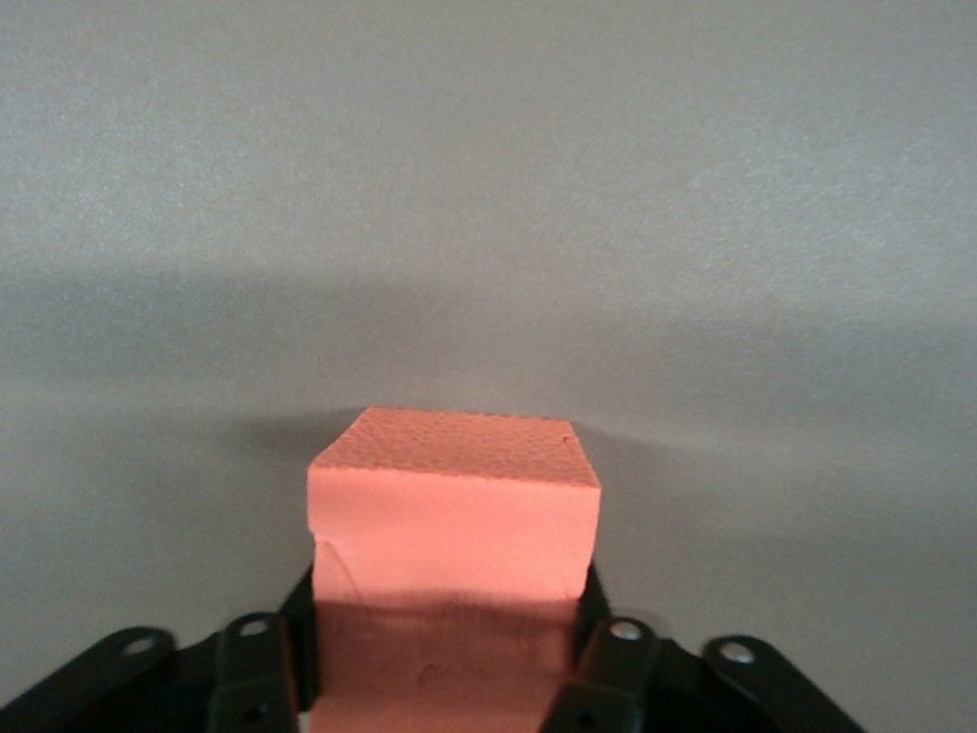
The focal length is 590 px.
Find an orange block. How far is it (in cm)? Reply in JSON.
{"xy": [452, 519], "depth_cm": 12.1}
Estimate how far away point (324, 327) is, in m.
0.17
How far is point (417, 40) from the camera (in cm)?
15.4
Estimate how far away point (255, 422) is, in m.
0.17
